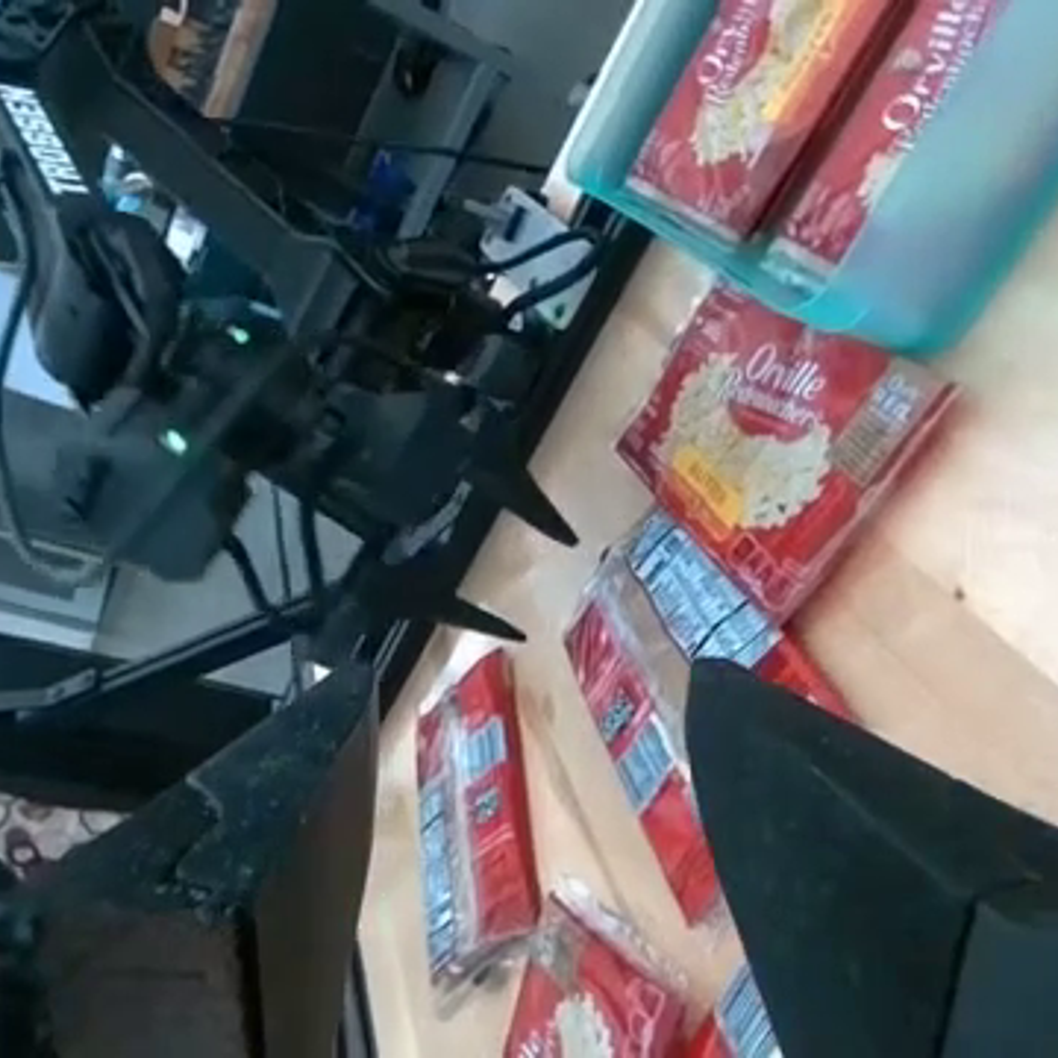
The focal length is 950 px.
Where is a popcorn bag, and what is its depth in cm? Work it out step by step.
Pixel: (474, 803)
Endpoints: (460, 681), (488, 967)
Span in the image = √((488 - 460)² + (967 - 681)²) = 287 px
Real span ≈ 15.6 cm
Distance = focal length · real span / span in the image = 950 · 15.6 / 287 = 51.6 cm
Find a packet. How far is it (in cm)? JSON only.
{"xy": [598, 997], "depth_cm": 37.9}
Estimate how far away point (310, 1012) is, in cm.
7.5
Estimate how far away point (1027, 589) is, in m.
0.28
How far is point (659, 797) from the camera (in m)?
0.38
